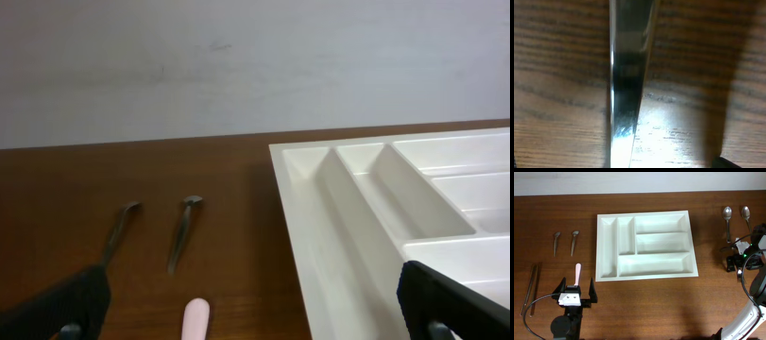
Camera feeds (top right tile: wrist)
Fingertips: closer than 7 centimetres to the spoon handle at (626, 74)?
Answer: Yes.
